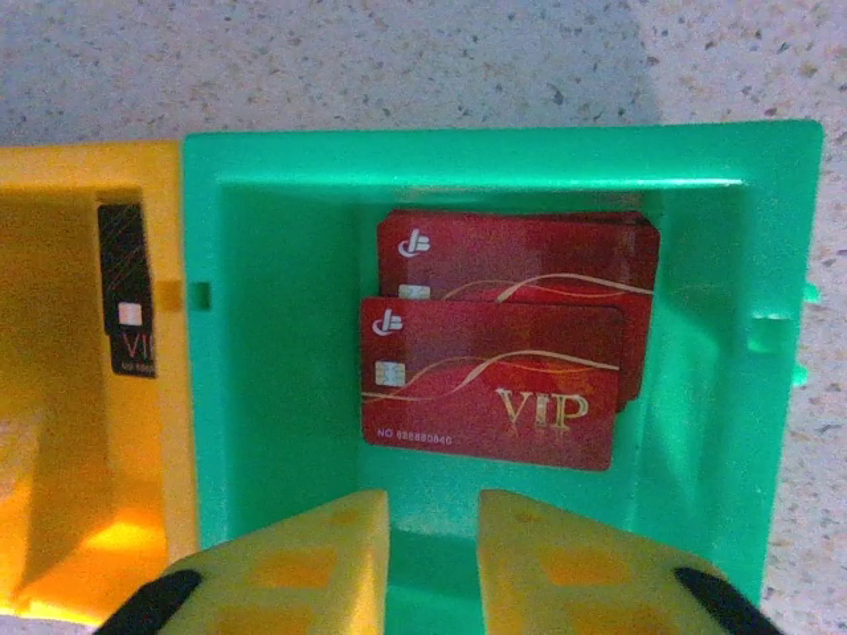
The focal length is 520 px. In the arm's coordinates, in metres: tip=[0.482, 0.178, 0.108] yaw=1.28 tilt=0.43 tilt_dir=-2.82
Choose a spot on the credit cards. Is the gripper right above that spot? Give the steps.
Credit cards: at (496, 390)
Where the gripper would land: (495, 401)
Offset right in the picture ~ 0.001 m
Offset up in the picture ~ 0.003 m
Picture right, in the arm's axes = (cos(yaw), sin(yaw)) = (cos(1.28), sin(1.28)) = (0.287, 0.958)
Picture up, in the arm's axes = (-sin(yaw), cos(yaw)) = (-0.958, 0.287)
Move = offset right * picture right + offset up * picture up = 0.001 * (0.287, 0.958) + 0.003 * (-0.958, 0.287) = (-0.003, 0.002) m
Goal = tip + move = (0.482, 0.178) + (-0.003, 0.002) = (0.479, 0.180) m
Distance to move = sqrt((-0.003)**2 + 0.002**2) = 0.004 m
Lined up (within 0.02 m)? 0.004 < 0.02, so yes
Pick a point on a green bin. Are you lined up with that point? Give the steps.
Green bin: at (463, 152)
Where the gripper would land: (495, 401)
Offset right in the picture ~ 0.005 m (measured in the arm's xy plane; from this camera angle, the point appears left of the landing spot)
Offset up in the picture ~ 0.065 m
Picture right, in the arm's axes = (cos(yaw), sin(yaw)) = (cos(1.28), sin(1.28)) = (0.287, 0.958)
Picture up, in the arm's axes = (-sin(yaw), cos(yaw)) = (-0.958, 0.287)
Move = offset right * picture right + offset up * picture up = 0.005 * (0.287, 0.958) + 0.065 * (-0.958, 0.287) = (-0.061, 0.023) m
Goal = tip + move = (0.482, 0.178) + (-0.061, 0.023) = (0.421, 0.201) m
Distance to move = sqrt((-0.061)**2 + 0.023**2) = 0.065 m
Lined up (within 0.02 m)? 0.065 >= 0.02, so no
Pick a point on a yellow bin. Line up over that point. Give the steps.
Yellow bin: at (80, 185)
Where the gripper would land: (495, 401)
Offset right in the picture ~ -0.088 m
Offset up in the picture ~ 0.064 m
Picture right, in the arm's axes = (cos(yaw), sin(yaw)) = (cos(1.28), sin(1.28)) = (0.287, 0.958)
Picture up, in the arm's axes = (-sin(yaw), cos(yaw)) = (-0.958, 0.287)
Move = offset right * picture right + offset up * picture up = -0.088 * (0.287, 0.958) + 0.064 * (-0.958, 0.287) = (-0.087, -0.066) m
Goal = tip + move = (0.482, 0.178) + (-0.087, -0.066) = (0.395, 0.112) m
Distance to move = sqrt((-0.087)**2 + (-0.066)**2) = 0.109 m
Lined up before the move (within 0.02 m)? 0.109 >= 0.02, so no
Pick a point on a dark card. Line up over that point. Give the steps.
Dark card: at (126, 291)
Where the gripper would land: (495, 401)
Offset right in the picture ~ -0.149 m
Offset up in the picture ~ 0.036 m
Picture right, in the arm's axes = (cos(yaw), sin(yaw)) = (cos(1.28), sin(1.28)) = (0.287, 0.958)
Picture up, in the arm's axes = (-sin(yaw), cos(yaw)) = (-0.958, 0.287)
Move = offset right * picture right + offset up * picture up = -0.149 * (0.287, 0.958) + 0.036 * (-0.958, 0.287) = (-0.077, -0.132) m
Goal = tip + move = (0.482, 0.178) + (-0.077, -0.132) = (0.405, 0.046) m
Distance to move = sqrt((-0.077)**2 + (-0.132)**2) = 0.153 m
Lined up before the move (within 0.02 m)? 0.153 >= 0.02, so no
